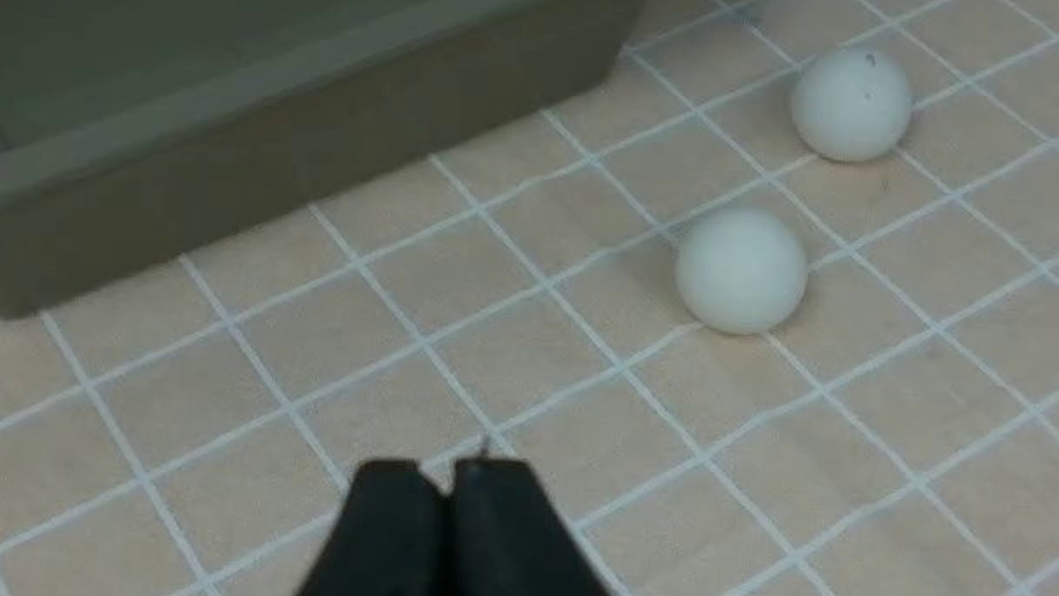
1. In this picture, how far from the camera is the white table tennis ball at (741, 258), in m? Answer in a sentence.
Measured from the camera, the white table tennis ball at (741, 258) is 0.484 m away.
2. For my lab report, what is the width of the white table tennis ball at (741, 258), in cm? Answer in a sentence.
The physical width of the white table tennis ball at (741, 258) comes out to 3.9 cm.
